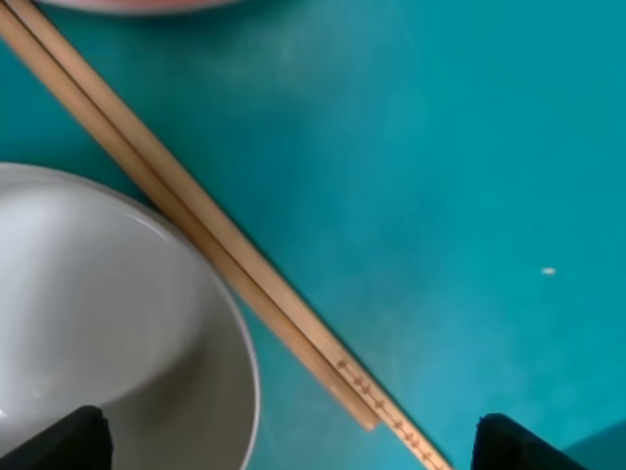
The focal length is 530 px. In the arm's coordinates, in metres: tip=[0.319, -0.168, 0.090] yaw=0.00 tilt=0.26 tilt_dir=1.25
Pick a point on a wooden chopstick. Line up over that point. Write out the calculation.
Wooden chopstick: pixel (214, 232)
Where the gripper would land: (270, 294)
Offset right in the image ≈ -0.018 m
Offset up in the image ≈ 0.022 m
Image right, in the arm's axes = (cos(yaw), sin(yaw)) = (cos(0.00), sin(0.00)) = (1.000, 0.000)
Image up, in the arm's axes = (-sin(yaw), cos(yaw)) = (0.000, 1.000)
Move = offset right * image right + offset up * image up = -0.018 * (1.000, 0.000) + 0.022 * (0.000, 1.000) = (-0.018, 0.022) m
Target = tip + move = (0.319, -0.168) + (-0.018, 0.022) = (0.301, -0.146) m
Distance to move = sqrt((-0.018)^2 + 0.022^2) = 0.028 m
Lined up to begin with (within 0.02 m)? 0.028 >= 0.02, so no
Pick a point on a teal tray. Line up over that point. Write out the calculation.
Teal tray: pixel (480, 133)
Where the gripper would land: (270, 294)
Offset right in the image ≈ 0.071 m
Offset up in the image ≈ 0.054 m
Image right, in the arm's axes = (cos(yaw), sin(yaw)) = (cos(0.00), sin(0.00)) = (1.000, 0.000)
Image up, in the arm's axes = (-sin(yaw), cos(yaw)) = (0.000, 1.000)
Move = offset right * image right + offset up * image up = 0.071 * (1.000, 0.000) + 0.054 * (0.000, 1.000) = (0.071, 0.054) m
Target = tip + move = (0.319, -0.168) + (0.071, 0.054) = (0.390, -0.114) m
Distance to move = sqrt(0.071^2 + 0.054^2) = 0.089 m
Lined up to begin with (within 0.02 m)? 0.089 >= 0.02, so no
